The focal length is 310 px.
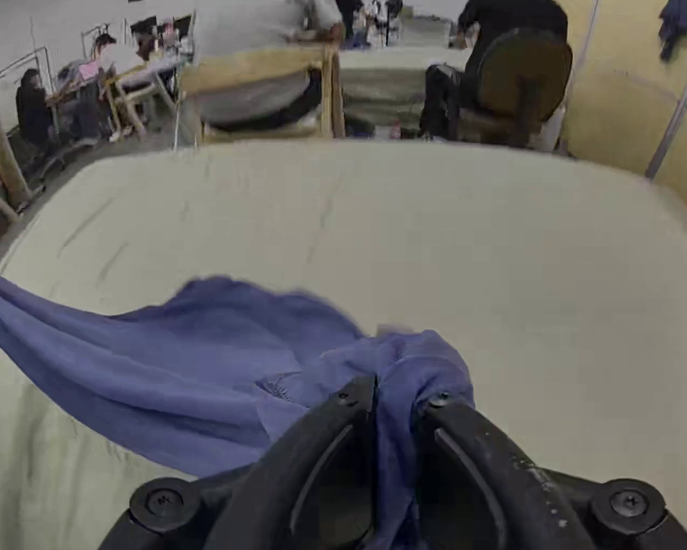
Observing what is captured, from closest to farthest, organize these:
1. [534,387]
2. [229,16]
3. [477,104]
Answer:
[534,387] → [229,16] → [477,104]

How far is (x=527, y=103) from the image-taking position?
35.69 inches

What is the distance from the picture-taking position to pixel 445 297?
0.364 meters

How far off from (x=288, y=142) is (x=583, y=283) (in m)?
0.709

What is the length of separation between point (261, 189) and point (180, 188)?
0.216 m

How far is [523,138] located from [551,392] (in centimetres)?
117.4

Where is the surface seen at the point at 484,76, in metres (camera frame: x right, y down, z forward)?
(0.484, -0.722, 0.861)

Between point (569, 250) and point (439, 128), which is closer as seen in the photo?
point (569, 250)

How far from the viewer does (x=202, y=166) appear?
677 millimetres

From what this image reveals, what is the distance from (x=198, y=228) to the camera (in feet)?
1.657

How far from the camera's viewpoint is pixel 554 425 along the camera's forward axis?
23.5cm

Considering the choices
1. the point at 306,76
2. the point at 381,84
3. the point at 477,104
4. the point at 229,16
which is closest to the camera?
the point at 229,16

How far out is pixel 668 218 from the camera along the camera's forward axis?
0.422m

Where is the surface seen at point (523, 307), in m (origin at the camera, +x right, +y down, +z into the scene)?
(0.223, 0.045, 0.337)

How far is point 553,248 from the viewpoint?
0.401 meters

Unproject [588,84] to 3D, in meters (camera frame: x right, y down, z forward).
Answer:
(1.449, -1.167, 1.183)

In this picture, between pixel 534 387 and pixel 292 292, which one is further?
pixel 292 292

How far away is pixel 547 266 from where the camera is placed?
0.376m

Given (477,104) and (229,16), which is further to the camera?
(477,104)

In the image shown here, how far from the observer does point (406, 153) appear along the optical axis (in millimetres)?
637

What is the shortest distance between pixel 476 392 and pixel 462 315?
0.099 metres

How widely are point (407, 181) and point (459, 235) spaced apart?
0.176m

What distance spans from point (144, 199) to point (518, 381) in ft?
2.537
